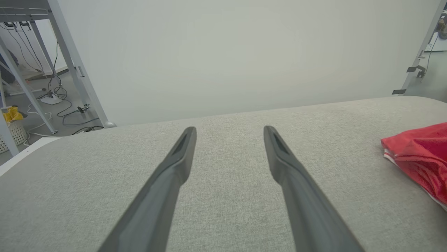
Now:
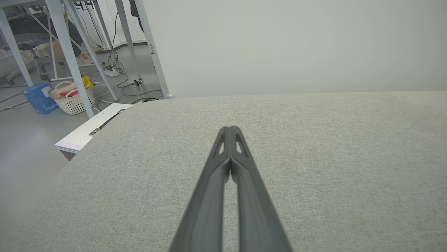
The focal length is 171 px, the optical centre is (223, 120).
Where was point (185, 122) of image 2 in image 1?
[102, 164]
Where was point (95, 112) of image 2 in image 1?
[22, 149]
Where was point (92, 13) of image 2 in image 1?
[29, 34]
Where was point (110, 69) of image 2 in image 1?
[50, 96]
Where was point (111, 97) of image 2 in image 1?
[47, 129]
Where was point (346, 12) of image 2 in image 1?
[285, 27]
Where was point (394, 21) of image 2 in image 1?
[331, 35]
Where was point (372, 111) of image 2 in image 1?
[322, 127]
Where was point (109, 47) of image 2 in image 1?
[51, 72]
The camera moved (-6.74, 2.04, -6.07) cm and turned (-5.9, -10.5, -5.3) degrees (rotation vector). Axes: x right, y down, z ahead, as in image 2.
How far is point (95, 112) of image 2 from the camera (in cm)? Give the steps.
In image 1: (22, 149)
Lens distortion: too large to triangulate
Depth ≈ 120.0 cm
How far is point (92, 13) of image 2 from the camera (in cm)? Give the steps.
In image 1: (29, 34)
Lens distortion: too large to triangulate
Depth ≈ 199.3 cm
